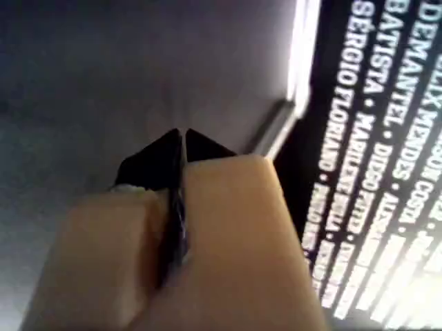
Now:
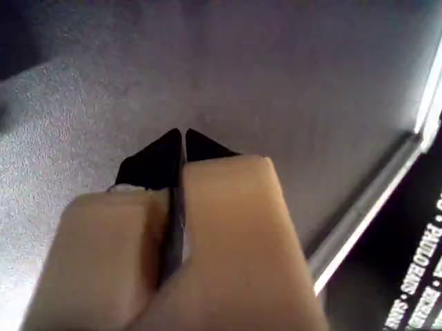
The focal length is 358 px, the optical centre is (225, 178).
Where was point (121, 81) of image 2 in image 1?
out of view
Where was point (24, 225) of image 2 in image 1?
out of view
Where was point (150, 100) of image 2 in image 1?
out of view
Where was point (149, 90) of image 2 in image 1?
out of view
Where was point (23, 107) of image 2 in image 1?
out of view
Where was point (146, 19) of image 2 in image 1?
out of view
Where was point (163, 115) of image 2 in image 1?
out of view
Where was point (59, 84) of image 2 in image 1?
out of view
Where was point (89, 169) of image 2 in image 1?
out of view
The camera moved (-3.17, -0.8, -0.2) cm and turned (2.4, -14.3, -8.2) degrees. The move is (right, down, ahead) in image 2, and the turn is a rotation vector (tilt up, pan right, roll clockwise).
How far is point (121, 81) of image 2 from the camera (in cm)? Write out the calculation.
In image 1: out of view, so can't triangulate
Depth by eye ≈ 22.9 cm
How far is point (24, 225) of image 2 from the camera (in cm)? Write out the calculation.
In image 1: out of view, so can't triangulate
Depth by eye ≈ 23.8 cm
